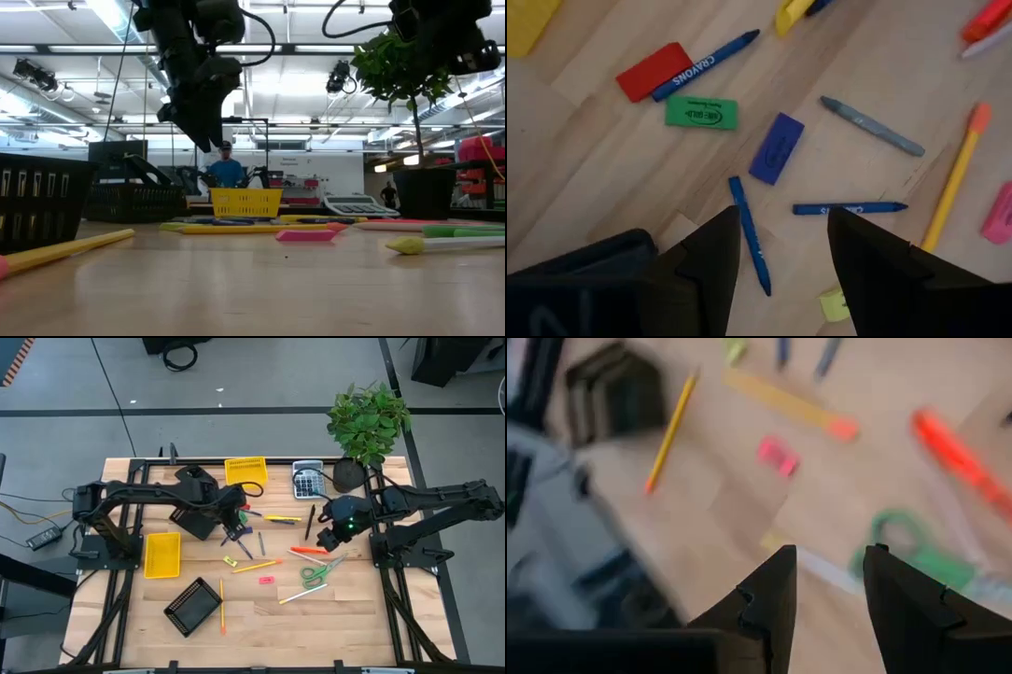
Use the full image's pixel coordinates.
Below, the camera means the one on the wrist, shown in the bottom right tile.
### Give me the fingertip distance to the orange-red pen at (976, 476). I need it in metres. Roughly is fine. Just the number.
0.19

